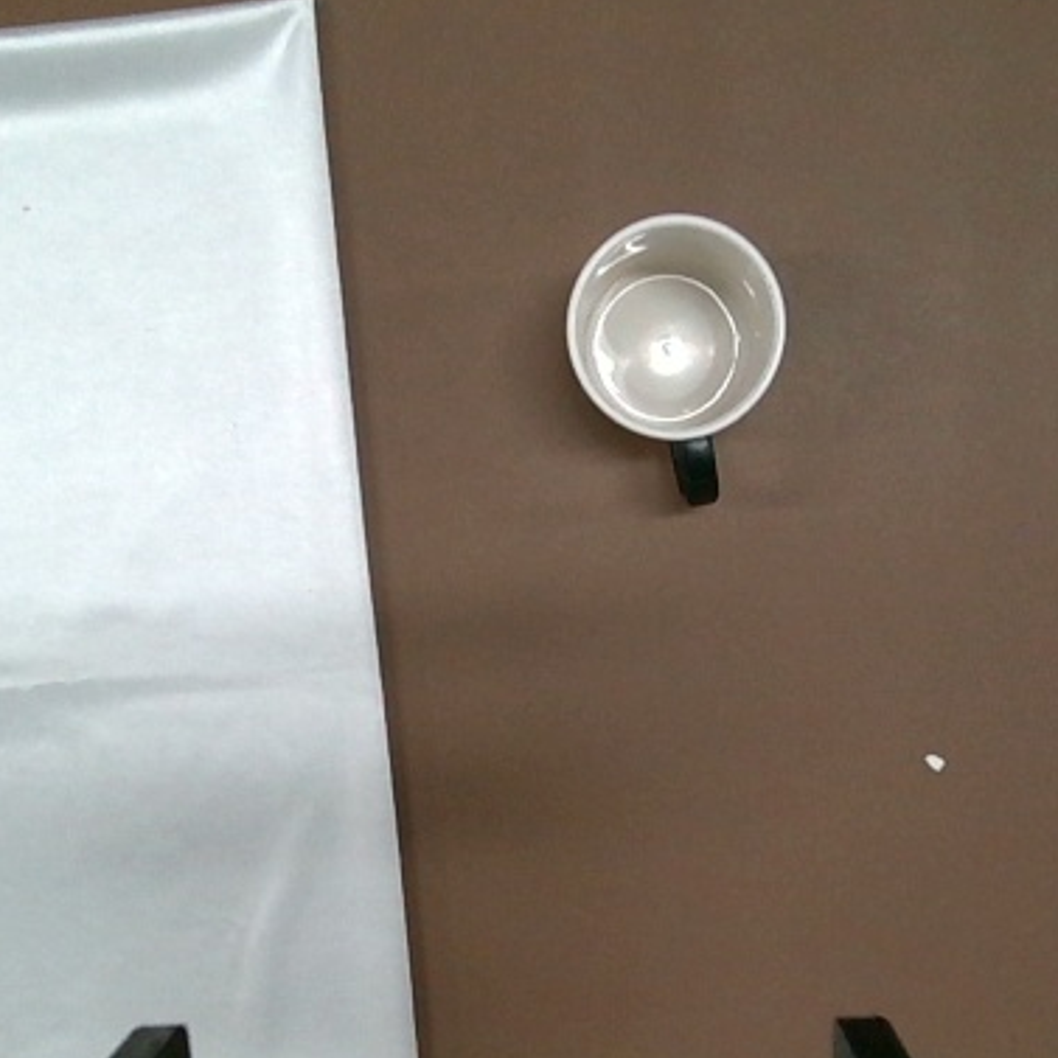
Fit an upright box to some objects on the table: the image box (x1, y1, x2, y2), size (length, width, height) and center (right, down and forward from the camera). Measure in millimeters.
1. white mug: [567, 213, 786, 505], [121, 102, 30], [79, -91, 545] mm

